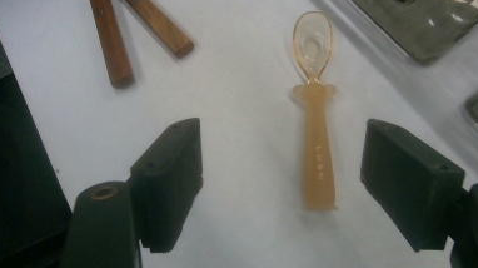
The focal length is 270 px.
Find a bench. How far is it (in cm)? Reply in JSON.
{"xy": [243, 93], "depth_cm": 18.8}
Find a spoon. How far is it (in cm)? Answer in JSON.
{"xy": [318, 137], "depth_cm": 16.2}
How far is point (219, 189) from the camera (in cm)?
17.0
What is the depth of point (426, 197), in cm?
6.9
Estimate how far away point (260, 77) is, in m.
0.191
